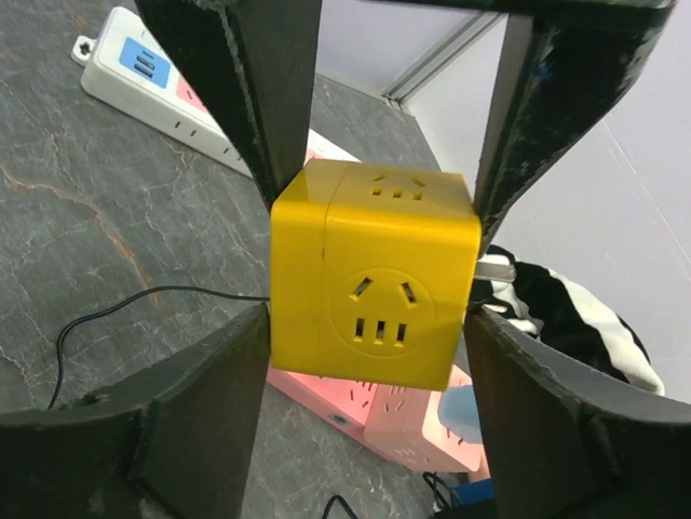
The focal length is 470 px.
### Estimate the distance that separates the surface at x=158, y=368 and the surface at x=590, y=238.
roughly 67.2 cm

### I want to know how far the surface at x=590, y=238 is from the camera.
roughly 64.3 cm

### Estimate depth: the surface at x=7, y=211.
roughly 26.5 cm

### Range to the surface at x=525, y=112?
roughly 10.2 cm

